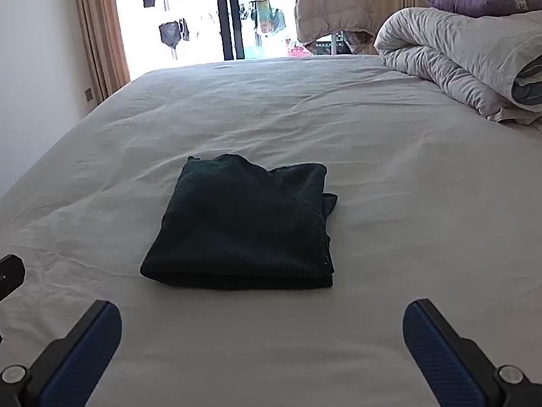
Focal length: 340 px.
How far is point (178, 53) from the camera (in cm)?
343.3
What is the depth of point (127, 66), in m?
2.52
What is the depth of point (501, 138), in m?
0.75
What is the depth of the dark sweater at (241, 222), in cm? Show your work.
True size ≈ 23.7 cm
Edge pixels: (163, 216), (325, 230)
Size in pixels = √((325 − 163)² + (230 − 216)²) = 163 px
Distance = focal length × true size / size in pixels = 340 × 23.7 / 163 = 49.4 cm
